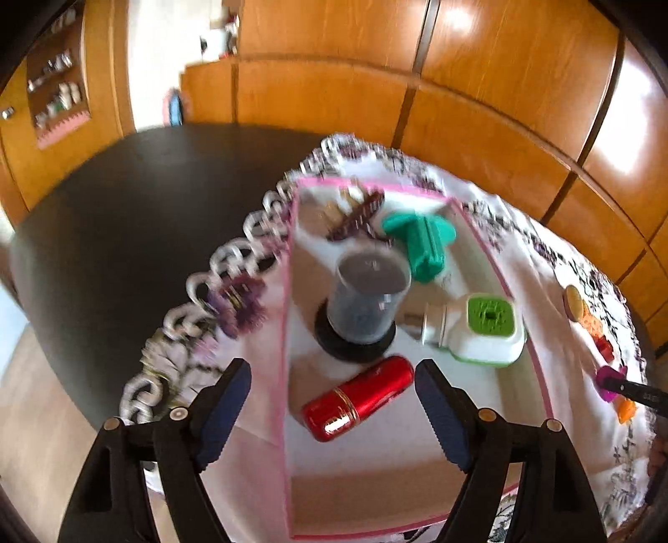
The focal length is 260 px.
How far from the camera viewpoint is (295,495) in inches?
4.37

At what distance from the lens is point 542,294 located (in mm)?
253

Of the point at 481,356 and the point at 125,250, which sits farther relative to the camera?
the point at 125,250

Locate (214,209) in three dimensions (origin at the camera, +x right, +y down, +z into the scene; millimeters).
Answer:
(-134, -94, 260)

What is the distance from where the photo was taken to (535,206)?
414mm

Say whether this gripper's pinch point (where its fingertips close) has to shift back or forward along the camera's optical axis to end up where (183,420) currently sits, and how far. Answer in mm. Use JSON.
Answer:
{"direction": "back", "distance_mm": 65}

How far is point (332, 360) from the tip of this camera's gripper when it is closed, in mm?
39

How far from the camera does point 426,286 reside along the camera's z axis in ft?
0.722

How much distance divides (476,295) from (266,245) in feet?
0.606

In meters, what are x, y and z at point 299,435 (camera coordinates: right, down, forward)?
(-0.020, 0.085, 0.135)

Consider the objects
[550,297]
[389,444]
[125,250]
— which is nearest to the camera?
[389,444]

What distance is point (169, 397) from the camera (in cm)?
13.5

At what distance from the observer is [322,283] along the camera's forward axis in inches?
8.13

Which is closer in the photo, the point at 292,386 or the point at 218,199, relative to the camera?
the point at 292,386

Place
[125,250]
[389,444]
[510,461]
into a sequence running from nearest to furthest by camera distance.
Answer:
[510,461], [389,444], [125,250]

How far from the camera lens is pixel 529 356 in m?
0.157

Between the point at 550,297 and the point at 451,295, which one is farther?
the point at 550,297

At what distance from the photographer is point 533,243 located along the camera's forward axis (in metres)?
0.327

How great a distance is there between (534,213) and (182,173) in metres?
0.692

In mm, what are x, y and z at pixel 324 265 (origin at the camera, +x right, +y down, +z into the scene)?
(-7, -22, 219)

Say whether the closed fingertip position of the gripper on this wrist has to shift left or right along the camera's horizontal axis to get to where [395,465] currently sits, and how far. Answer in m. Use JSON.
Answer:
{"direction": "right", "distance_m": 0.039}

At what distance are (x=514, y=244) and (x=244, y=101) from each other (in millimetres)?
620

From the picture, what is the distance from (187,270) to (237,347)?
93 millimetres

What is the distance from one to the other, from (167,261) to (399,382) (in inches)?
8.72

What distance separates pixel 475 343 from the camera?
5.74 inches

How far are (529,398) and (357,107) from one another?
1.750 feet

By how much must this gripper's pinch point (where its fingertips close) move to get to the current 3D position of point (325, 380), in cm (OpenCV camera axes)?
(-0.4, 2.2, 2.8)
